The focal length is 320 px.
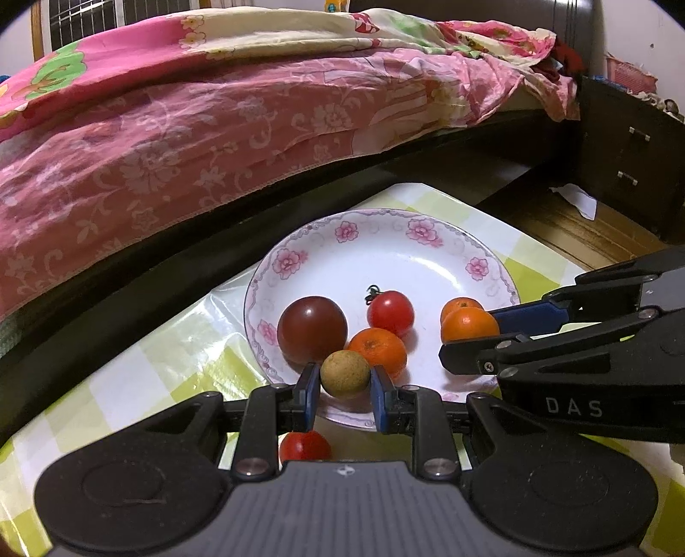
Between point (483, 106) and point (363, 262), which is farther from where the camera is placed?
point (483, 106)

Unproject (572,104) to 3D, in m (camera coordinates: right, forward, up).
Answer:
(0.796, 0.748, 0.673)

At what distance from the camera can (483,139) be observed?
455mm

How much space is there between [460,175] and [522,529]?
0.50m

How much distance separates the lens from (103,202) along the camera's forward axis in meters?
0.17

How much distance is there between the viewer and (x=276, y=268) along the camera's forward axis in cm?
23.2

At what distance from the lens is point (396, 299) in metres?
0.20

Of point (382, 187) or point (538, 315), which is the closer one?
point (538, 315)

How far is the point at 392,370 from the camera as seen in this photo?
0.18 m

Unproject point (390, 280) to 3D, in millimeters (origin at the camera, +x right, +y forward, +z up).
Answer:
(35, 246, 12)

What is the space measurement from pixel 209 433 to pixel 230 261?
7.86 inches

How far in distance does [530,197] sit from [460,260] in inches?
37.28

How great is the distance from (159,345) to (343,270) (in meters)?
0.16

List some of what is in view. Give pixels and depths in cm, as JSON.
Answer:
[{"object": "tan round fruit", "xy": [345, 374], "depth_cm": 14.8}]

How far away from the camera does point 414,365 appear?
7.81 inches

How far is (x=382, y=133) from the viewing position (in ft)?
1.00

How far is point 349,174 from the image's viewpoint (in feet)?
1.00

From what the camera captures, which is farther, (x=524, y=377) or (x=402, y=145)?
(x=402, y=145)
